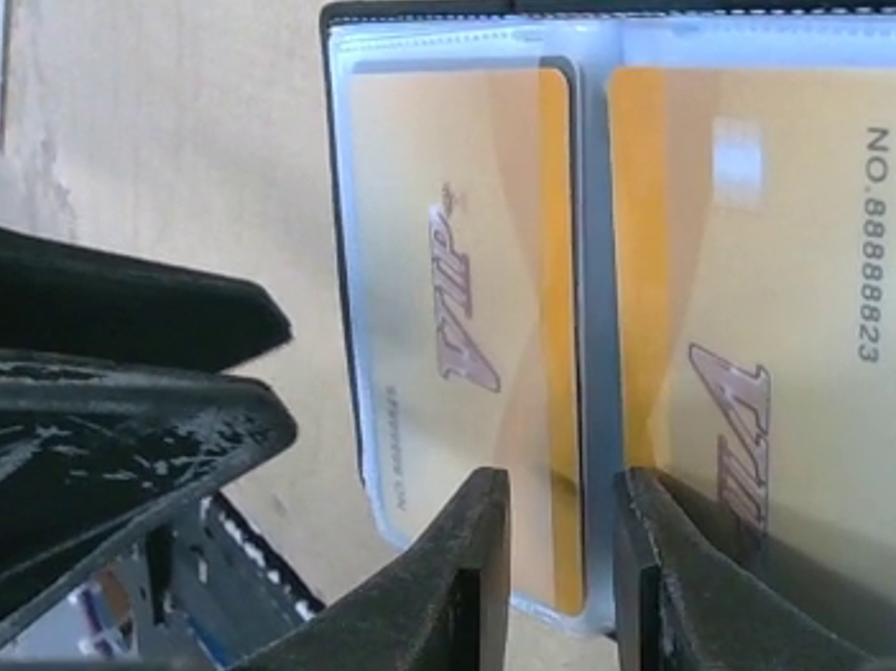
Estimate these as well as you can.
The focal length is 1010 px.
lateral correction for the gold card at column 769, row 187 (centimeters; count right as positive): +2.4
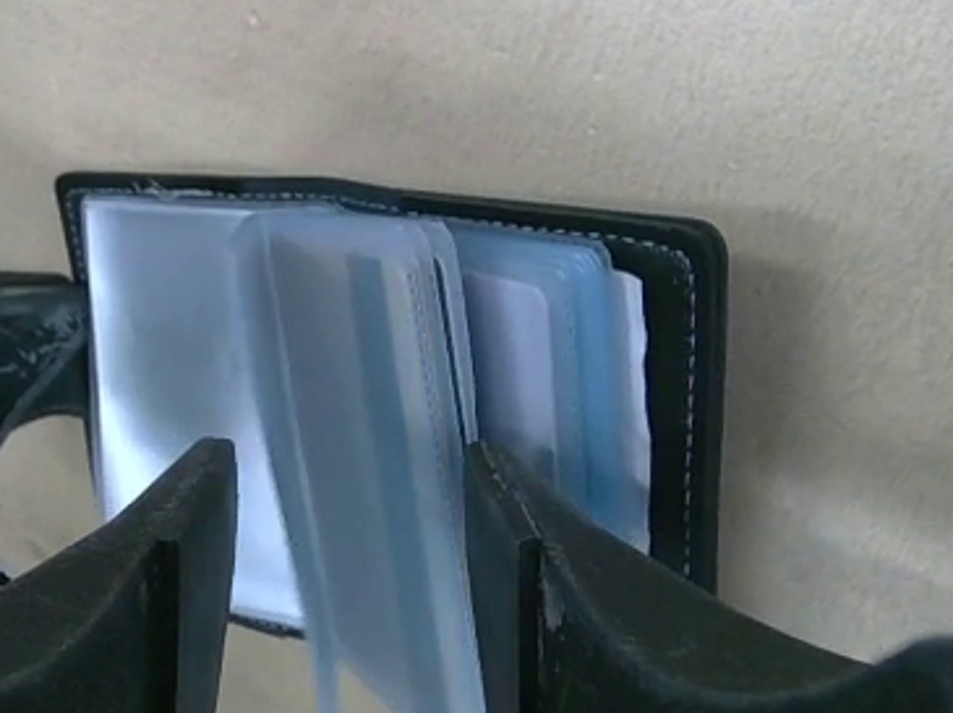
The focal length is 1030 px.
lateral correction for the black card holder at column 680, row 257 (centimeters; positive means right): +4.8
